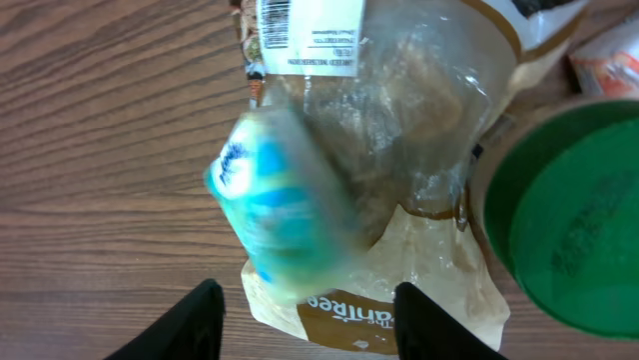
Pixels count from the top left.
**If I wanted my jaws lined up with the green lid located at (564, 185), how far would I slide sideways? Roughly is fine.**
7 cm right.

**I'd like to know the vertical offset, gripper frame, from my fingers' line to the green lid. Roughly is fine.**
3 cm up.

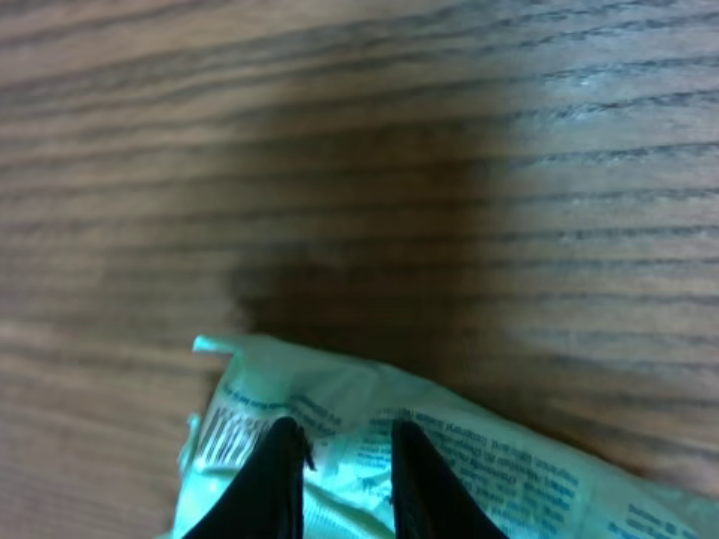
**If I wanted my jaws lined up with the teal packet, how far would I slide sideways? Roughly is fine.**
4 cm right.

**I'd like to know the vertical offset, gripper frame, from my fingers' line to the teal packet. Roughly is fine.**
1 cm down.

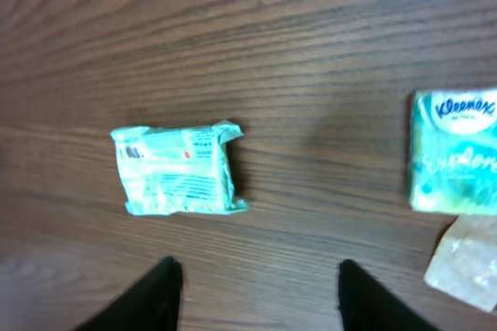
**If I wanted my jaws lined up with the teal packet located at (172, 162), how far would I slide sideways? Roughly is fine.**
7 cm left.

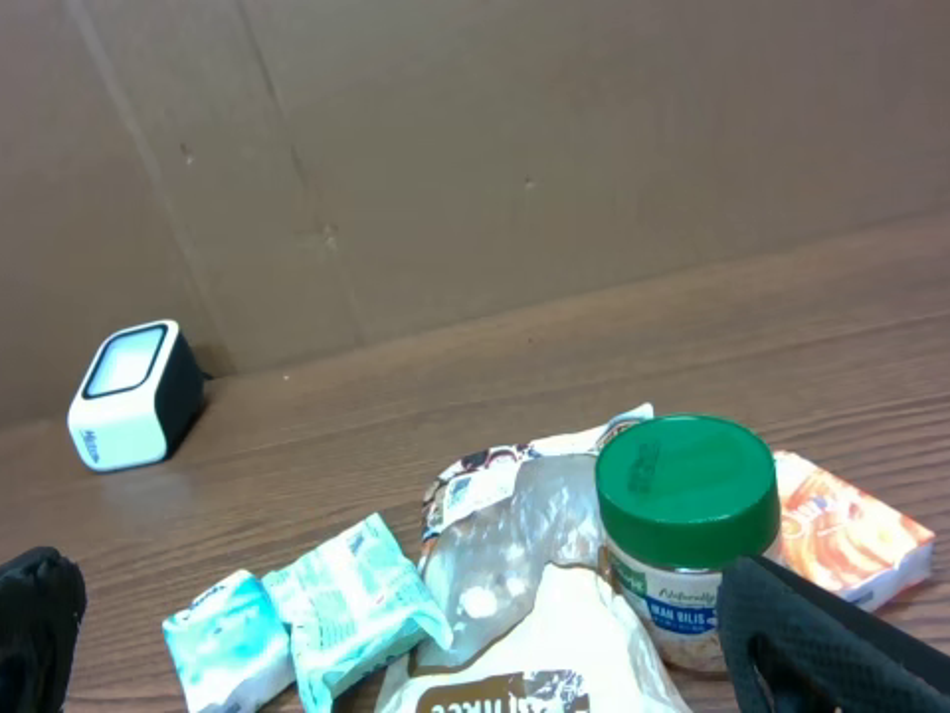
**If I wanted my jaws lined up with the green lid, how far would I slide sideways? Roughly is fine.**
10 cm right.

